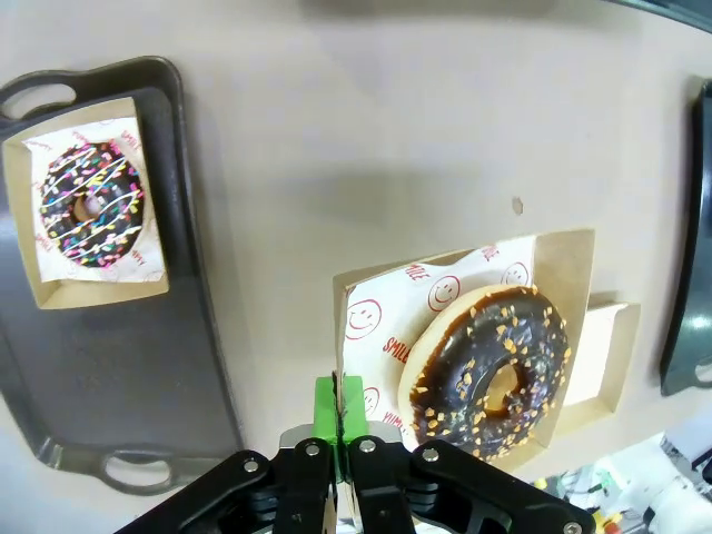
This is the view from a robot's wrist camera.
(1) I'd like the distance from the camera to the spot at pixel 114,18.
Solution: 240mm
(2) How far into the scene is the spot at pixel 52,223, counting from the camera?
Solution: 241mm
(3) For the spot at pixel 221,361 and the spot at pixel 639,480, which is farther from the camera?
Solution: the spot at pixel 639,480
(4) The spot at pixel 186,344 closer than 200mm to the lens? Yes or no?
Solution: no
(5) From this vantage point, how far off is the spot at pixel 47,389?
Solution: 334mm
